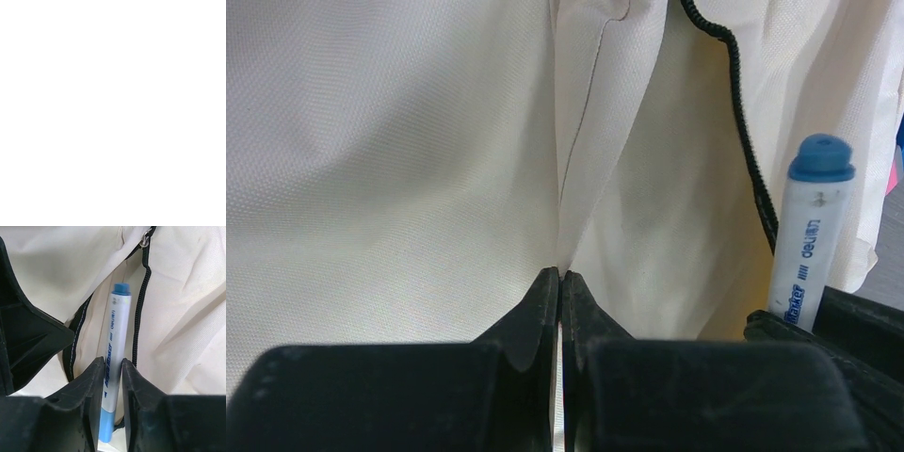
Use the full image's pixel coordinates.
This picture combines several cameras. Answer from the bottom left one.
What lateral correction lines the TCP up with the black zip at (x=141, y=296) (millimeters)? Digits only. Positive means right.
25

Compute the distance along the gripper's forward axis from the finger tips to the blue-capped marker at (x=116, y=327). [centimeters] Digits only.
0.9

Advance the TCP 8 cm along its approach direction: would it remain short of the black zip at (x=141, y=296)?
no

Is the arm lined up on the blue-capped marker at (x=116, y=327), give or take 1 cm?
no

